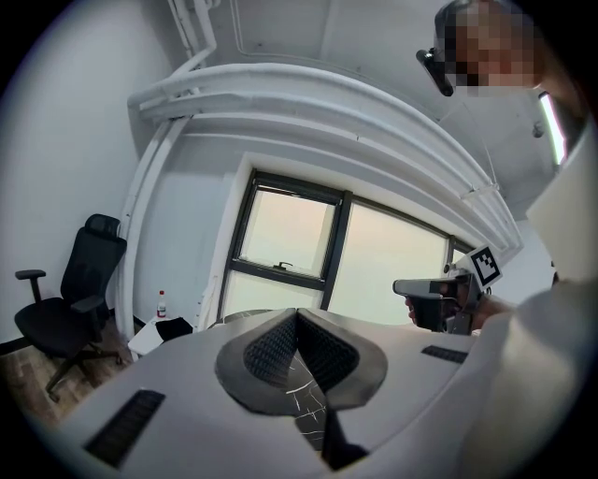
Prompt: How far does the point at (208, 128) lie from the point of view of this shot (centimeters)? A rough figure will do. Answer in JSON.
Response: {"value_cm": 97}

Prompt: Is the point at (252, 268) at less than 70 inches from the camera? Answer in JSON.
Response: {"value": true}

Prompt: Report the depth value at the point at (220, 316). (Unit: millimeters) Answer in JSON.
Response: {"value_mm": 1131}

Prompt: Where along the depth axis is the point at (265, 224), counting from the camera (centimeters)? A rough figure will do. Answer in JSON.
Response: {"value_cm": 132}

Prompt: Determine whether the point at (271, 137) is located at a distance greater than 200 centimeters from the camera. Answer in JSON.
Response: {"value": false}

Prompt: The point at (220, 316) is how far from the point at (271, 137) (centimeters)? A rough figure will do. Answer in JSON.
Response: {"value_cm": 165}

